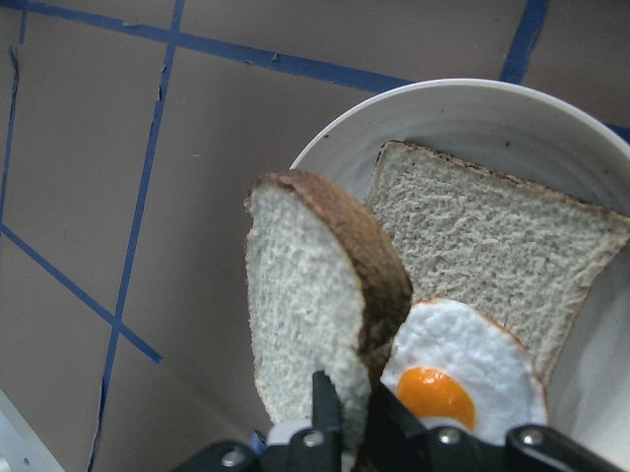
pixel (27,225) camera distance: 48.0 centimetres
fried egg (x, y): (458,380)
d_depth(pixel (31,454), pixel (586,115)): 30.8 centimetres
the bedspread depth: not in frame
